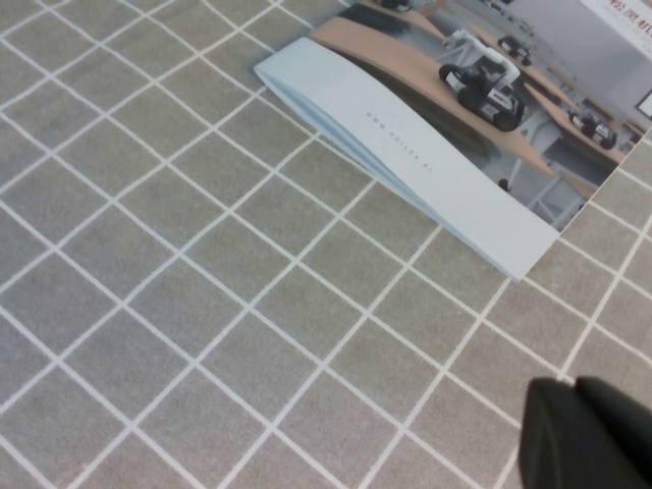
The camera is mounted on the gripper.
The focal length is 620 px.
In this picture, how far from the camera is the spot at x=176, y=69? 15.4 in.
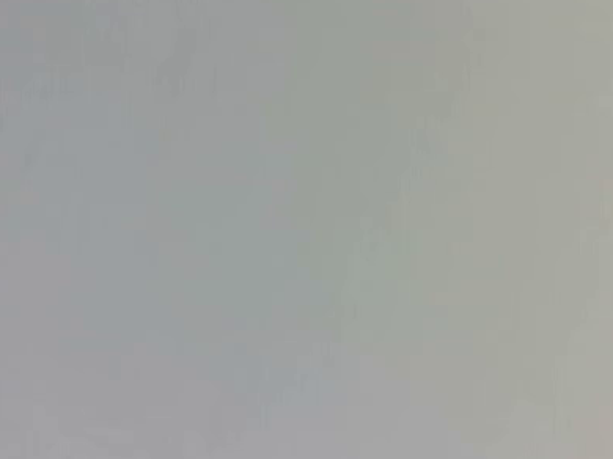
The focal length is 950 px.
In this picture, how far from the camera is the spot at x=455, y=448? 20.8 in.
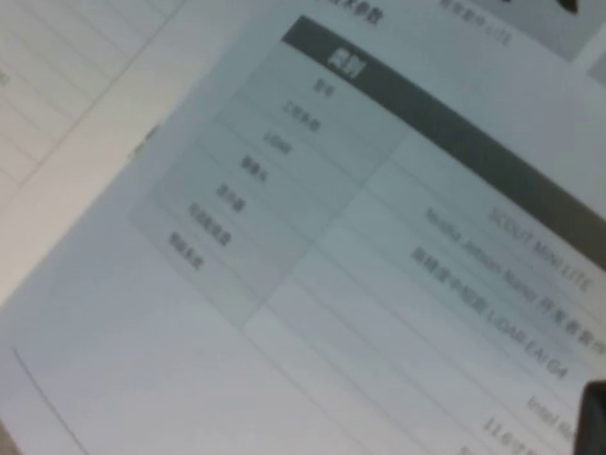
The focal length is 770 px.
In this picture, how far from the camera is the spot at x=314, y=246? 6.6 in.
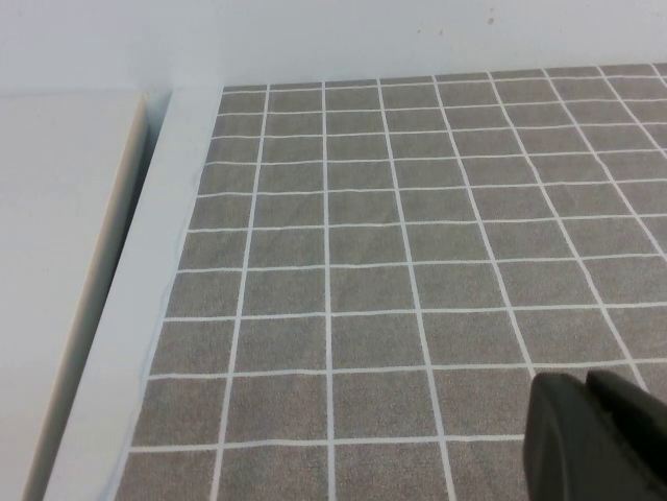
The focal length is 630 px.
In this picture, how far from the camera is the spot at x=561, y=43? 23.4 in.
